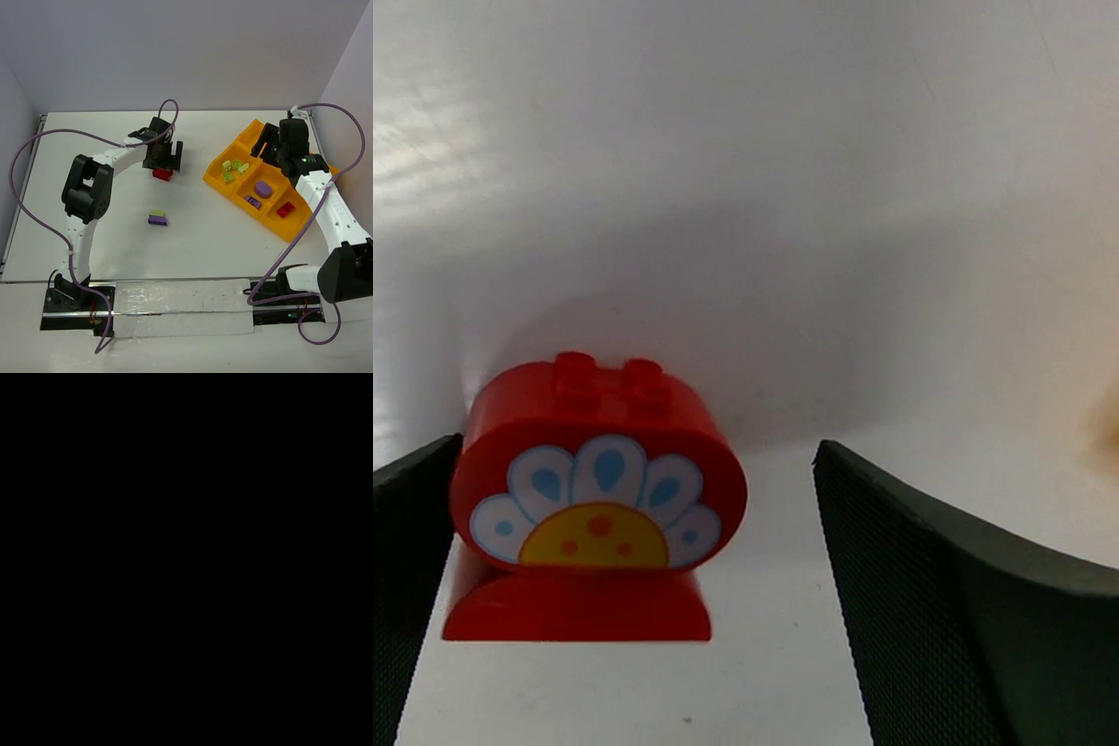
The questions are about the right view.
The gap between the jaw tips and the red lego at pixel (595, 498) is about 31mm.
